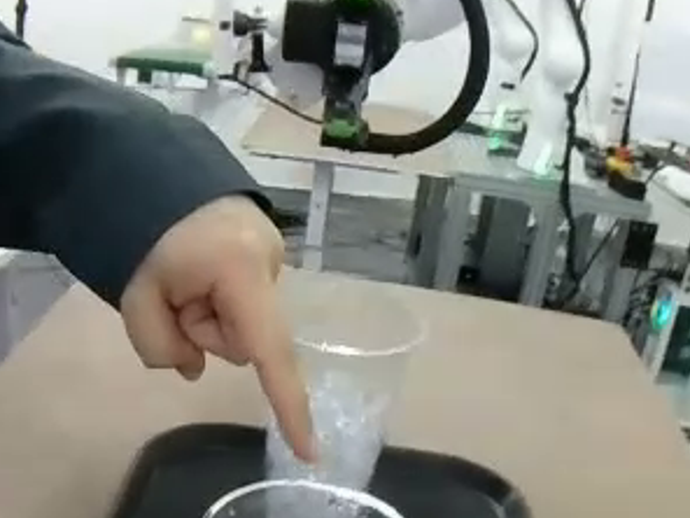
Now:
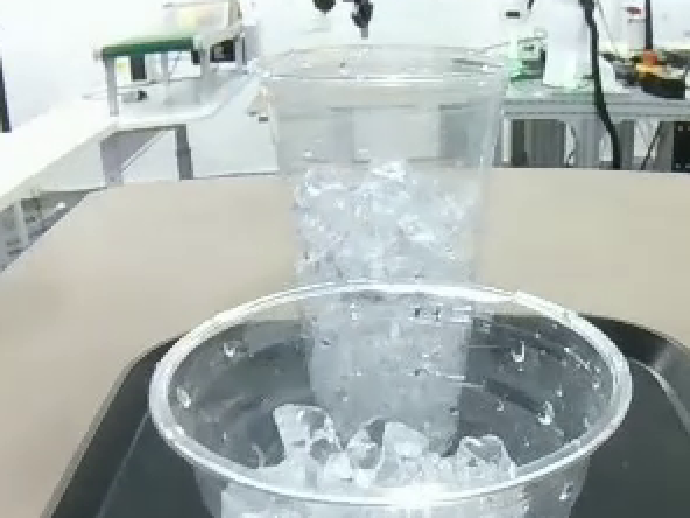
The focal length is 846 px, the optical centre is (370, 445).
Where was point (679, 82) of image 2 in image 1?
[641, 186]
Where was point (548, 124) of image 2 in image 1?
[515, 204]
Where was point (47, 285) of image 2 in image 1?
[73, 346]
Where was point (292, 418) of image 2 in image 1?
out of view
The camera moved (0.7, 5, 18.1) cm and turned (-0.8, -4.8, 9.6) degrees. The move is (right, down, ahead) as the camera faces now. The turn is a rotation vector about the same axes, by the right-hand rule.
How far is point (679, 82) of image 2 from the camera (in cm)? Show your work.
Same point in image 1: (641, 186)
Lens distortion: too large to triangulate
Depth ≈ 202.7 cm
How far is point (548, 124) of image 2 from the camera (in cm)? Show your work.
Same point in image 1: (515, 204)
Lens distortion: too large to triangulate
Depth ≈ 241.9 cm
